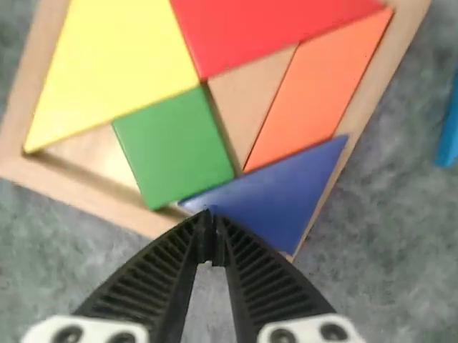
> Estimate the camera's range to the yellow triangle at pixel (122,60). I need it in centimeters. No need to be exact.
approx. 11 cm
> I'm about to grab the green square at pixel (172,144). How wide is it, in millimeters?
approx. 35 mm
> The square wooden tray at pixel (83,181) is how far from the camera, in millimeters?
approx. 124 mm
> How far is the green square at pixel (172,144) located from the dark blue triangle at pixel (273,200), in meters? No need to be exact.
approx. 0.04 m
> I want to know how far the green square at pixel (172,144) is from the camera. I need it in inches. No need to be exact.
approx. 5 in
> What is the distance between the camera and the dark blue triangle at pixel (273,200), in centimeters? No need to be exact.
approx. 12 cm
